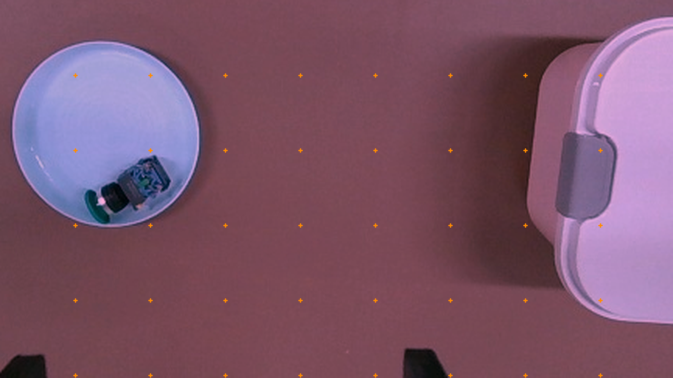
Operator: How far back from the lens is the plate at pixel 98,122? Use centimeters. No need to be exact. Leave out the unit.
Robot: 60
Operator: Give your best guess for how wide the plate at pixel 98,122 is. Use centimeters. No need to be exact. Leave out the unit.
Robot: 19
